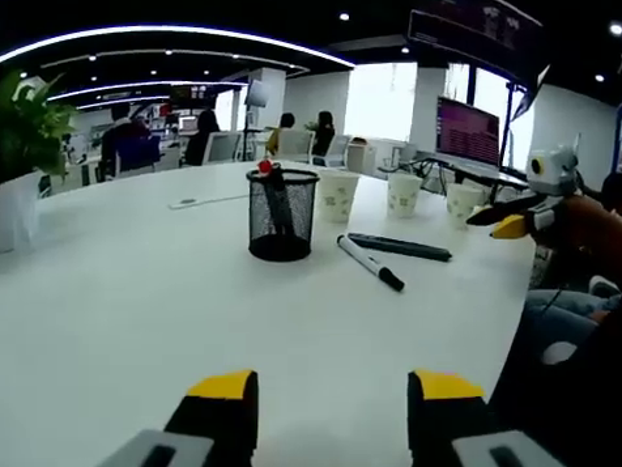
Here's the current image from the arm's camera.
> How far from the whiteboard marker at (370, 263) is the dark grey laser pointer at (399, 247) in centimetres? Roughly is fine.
8
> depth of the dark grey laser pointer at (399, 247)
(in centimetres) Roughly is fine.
37
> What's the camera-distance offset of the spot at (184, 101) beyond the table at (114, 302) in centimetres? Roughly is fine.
272
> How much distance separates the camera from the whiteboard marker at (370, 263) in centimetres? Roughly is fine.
32
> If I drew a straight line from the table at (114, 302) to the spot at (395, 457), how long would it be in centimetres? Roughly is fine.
28
